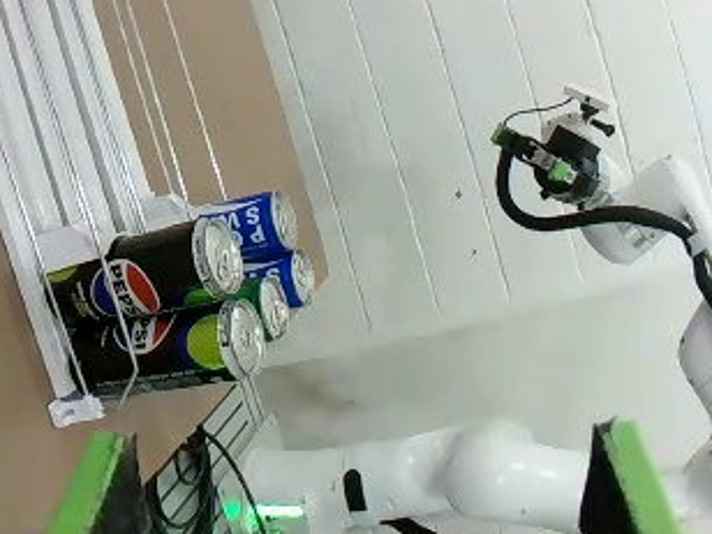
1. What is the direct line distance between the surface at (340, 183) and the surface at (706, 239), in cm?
118.2 centimetres
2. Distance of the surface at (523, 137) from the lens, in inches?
41.2 inches
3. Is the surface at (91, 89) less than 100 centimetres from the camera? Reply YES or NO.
YES
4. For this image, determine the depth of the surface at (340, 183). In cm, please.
206.8 centimetres
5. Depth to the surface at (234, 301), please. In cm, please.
56.3 centimetres
